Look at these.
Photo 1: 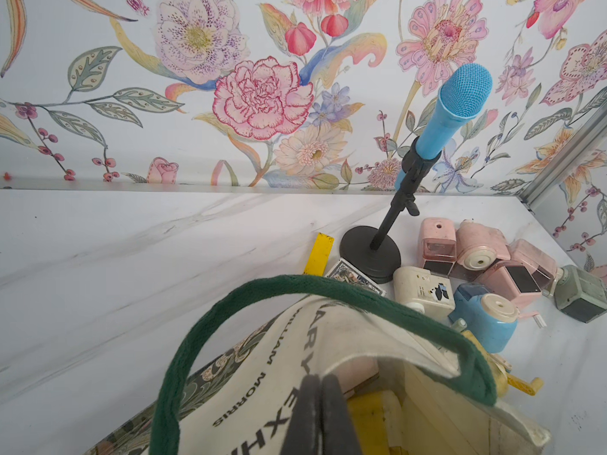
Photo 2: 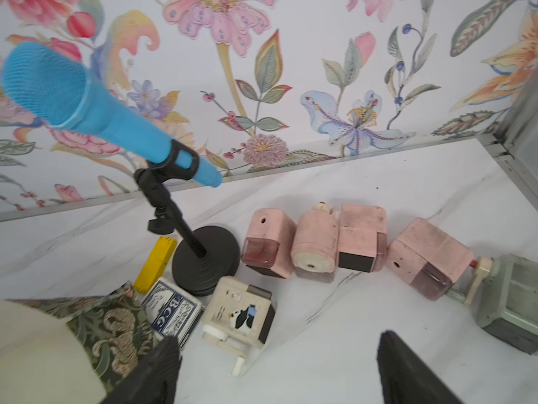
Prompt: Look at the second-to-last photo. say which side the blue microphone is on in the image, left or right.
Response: right

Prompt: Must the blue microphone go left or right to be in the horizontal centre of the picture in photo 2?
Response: right

